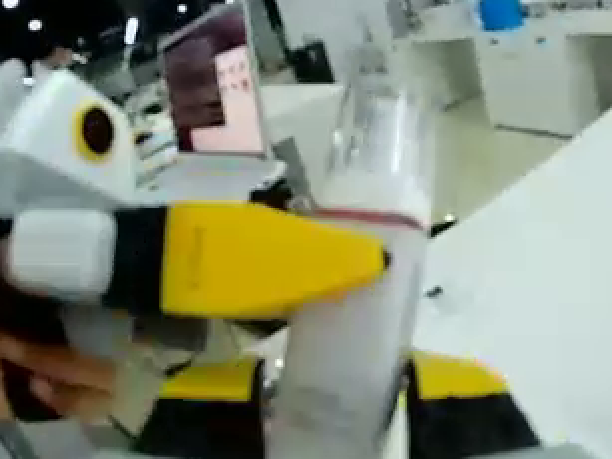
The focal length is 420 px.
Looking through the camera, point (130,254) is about 3.6 inches away.
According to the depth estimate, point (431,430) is 3.1 inches from the camera.
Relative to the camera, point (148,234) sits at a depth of 3.6 inches.
